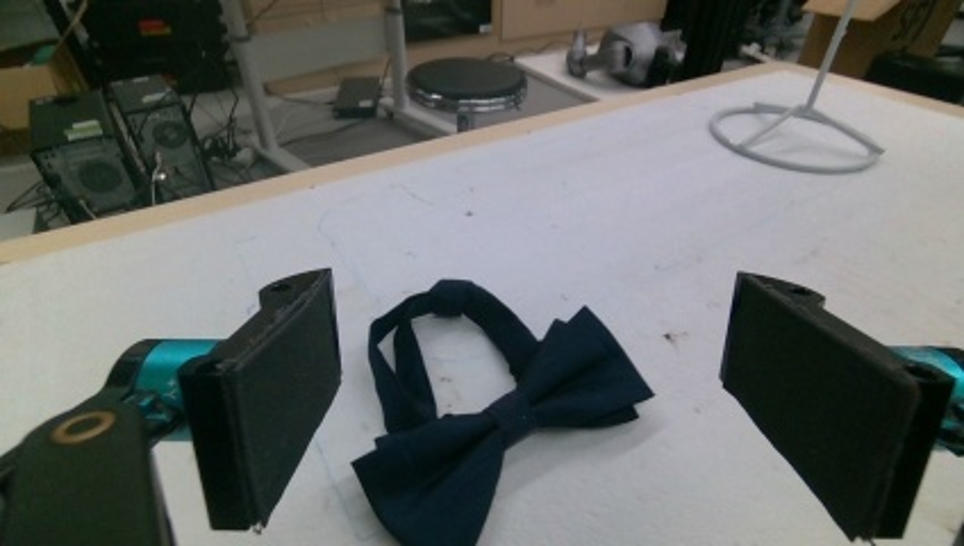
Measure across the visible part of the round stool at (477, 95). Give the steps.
Actual size ≈ 28.2 cm
Edge pixels: (410, 95), (524, 95)
Apparent size = 524 - 410 = 114 px
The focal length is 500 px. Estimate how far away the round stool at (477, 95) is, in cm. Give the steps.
Distance from the camera = focal length × actual size / apparent size = 500 × 28.2 / 114 = 123.7 cm
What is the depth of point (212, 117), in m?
1.95
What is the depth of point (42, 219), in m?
1.15
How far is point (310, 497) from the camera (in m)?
0.18
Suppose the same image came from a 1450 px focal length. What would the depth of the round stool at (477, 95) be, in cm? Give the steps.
Distance from the camera = focal length × actual size / apparent size = 1450 × 28.2 / 114 = 358.7 cm
